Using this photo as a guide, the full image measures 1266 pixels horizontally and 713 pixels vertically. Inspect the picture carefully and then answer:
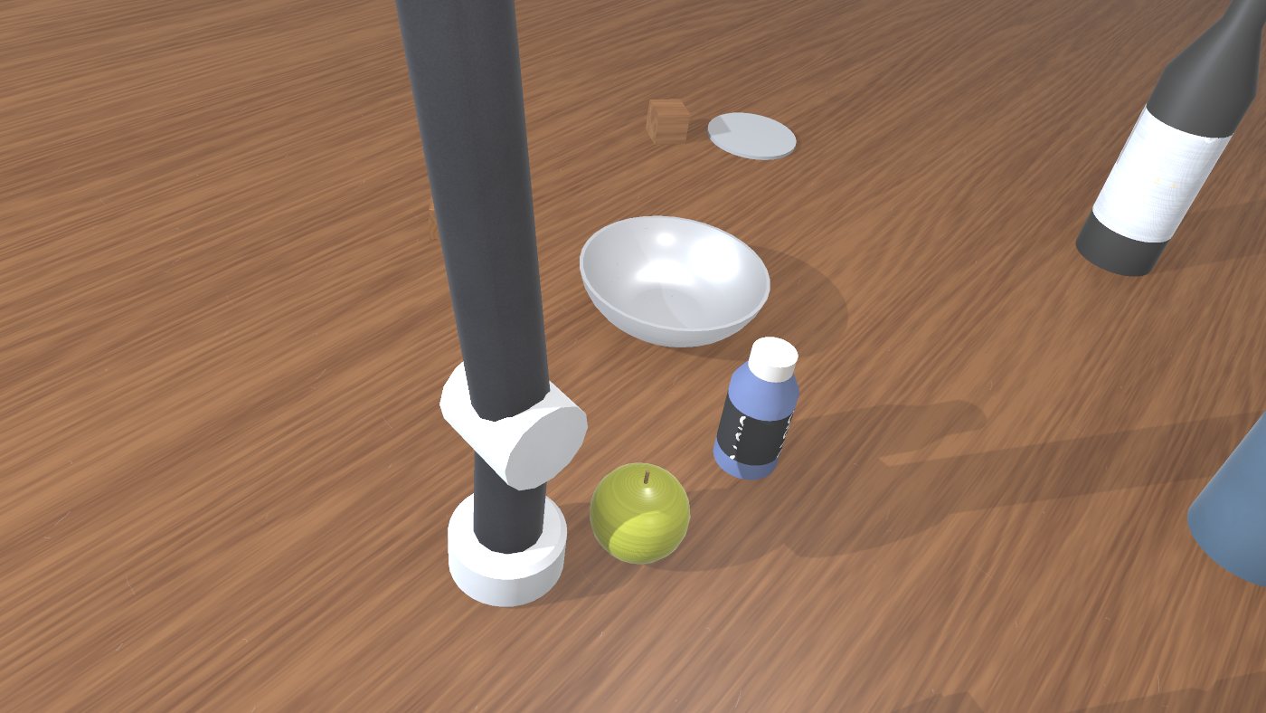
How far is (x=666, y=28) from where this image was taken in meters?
1.238

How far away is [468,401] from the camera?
476 millimetres

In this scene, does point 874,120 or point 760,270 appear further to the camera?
point 874,120

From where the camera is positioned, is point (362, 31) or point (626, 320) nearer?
point (626, 320)

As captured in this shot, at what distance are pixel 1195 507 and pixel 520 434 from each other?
1.662ft

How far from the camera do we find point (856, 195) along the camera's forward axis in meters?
0.965

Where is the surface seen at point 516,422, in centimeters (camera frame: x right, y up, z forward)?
(-5.7, -3.2, 45.9)

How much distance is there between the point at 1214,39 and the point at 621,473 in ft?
2.095

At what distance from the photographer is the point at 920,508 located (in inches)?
25.57

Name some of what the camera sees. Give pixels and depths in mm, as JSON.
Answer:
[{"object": "bowl", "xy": [673, 280], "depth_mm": 807}, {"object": "bottle", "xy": [758, 411], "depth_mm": 608}]

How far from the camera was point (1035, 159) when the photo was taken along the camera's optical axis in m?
1.077

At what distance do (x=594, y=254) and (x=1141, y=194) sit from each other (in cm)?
51.3

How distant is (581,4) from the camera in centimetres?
126.7

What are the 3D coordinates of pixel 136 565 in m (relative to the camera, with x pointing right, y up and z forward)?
(-0.289, -0.121, 0.543)

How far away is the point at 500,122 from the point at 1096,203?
2.499 ft

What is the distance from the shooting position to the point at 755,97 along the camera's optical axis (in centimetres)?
111.3

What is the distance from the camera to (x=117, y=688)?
488 millimetres

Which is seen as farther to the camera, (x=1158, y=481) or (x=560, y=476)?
(x=1158, y=481)
